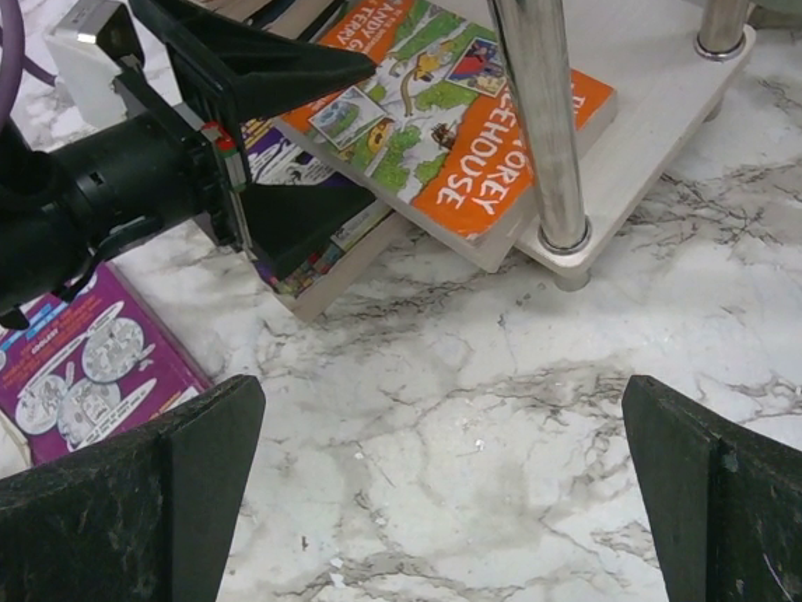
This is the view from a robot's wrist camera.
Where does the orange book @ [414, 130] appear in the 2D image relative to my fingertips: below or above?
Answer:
Above
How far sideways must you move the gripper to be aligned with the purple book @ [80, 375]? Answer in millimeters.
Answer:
Left 278 millimetres
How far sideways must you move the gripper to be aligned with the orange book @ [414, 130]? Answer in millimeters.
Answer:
Left 22 millimetres
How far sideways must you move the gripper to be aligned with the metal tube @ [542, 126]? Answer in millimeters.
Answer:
Right 40 millimetres
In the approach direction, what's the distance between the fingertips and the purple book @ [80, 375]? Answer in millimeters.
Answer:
172 millimetres
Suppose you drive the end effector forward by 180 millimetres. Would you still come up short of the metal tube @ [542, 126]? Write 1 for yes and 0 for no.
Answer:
0
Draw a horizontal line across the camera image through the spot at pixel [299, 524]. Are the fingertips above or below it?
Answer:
Above
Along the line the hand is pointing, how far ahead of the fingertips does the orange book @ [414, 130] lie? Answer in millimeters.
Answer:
241 millimetres
